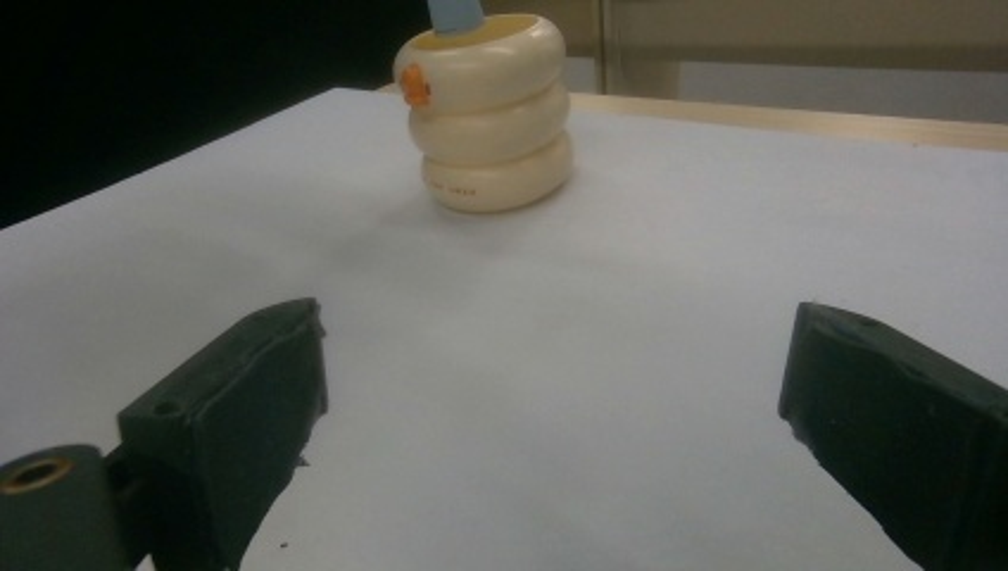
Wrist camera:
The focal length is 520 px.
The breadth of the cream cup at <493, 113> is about 98 mm.
